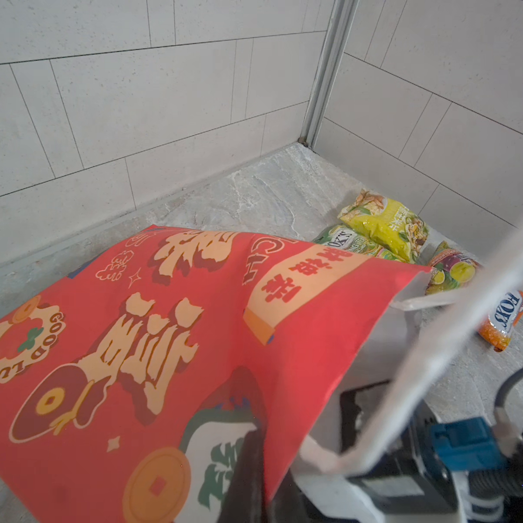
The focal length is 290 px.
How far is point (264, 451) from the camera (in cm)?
8.1
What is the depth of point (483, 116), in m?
0.53
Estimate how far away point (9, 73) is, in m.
0.30
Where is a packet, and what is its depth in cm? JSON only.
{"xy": [377, 216], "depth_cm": 51.5}
